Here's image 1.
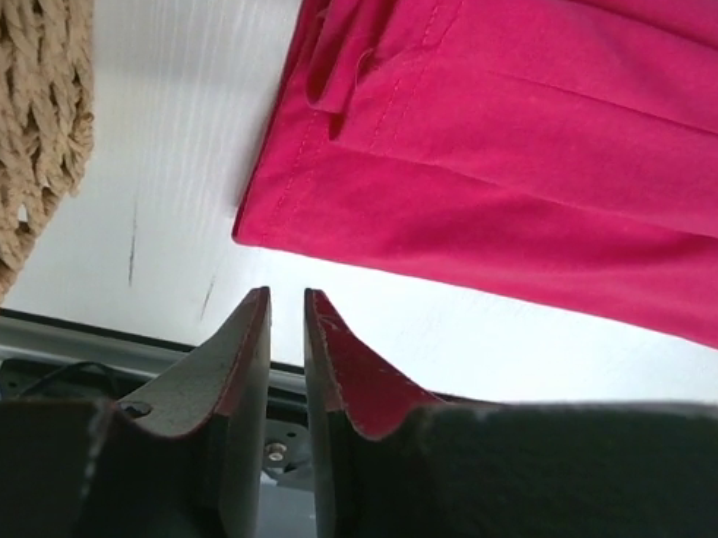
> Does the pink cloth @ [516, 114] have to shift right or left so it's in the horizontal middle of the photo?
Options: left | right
left
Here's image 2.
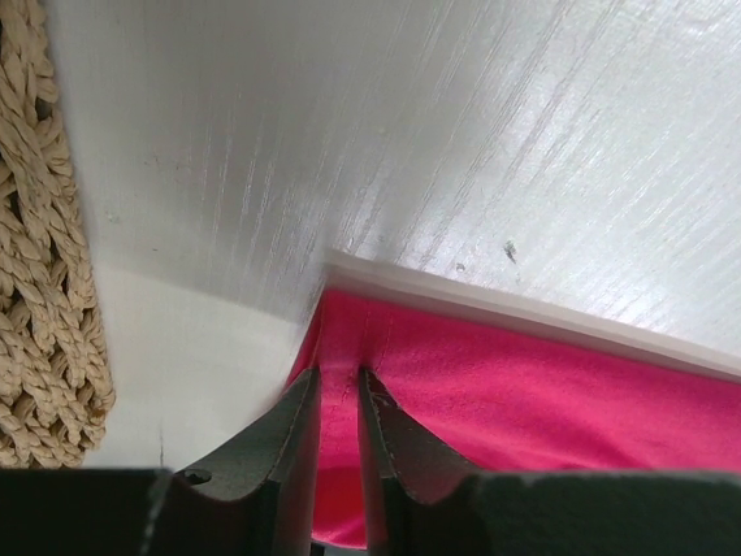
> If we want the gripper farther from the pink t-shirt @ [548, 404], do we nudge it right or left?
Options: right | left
left
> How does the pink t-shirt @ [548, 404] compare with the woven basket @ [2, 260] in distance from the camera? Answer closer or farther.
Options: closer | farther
farther
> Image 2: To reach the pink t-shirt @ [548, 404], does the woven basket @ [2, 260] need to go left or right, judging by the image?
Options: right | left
right
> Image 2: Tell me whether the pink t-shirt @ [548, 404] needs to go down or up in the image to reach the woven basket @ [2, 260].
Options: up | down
up
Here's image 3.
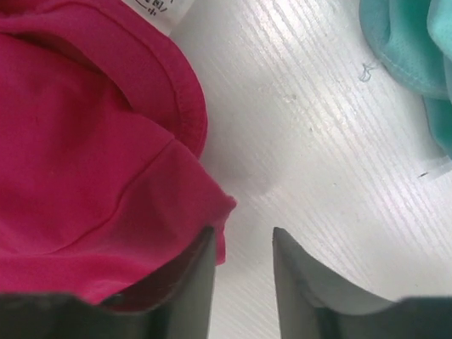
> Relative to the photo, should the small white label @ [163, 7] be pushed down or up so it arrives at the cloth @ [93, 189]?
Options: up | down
down
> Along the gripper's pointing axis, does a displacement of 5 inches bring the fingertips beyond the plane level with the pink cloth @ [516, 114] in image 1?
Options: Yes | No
Yes
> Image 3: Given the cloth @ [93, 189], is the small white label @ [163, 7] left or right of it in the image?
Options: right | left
right
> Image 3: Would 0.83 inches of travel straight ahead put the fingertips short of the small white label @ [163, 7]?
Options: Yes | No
Yes
